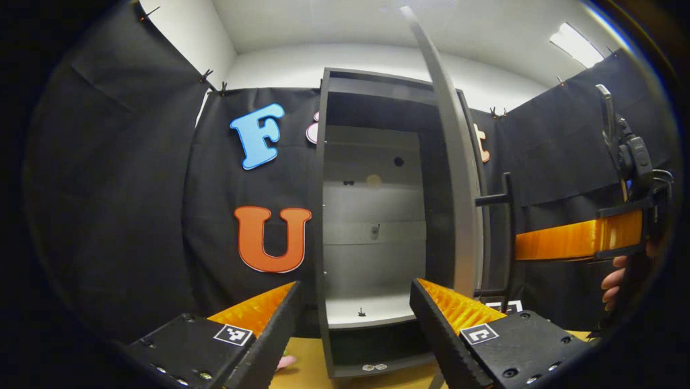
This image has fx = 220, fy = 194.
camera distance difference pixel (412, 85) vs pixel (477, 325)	0.38m
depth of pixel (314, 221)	0.34m
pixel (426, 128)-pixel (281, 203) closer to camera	pixel (426, 128)
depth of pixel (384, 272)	0.61m
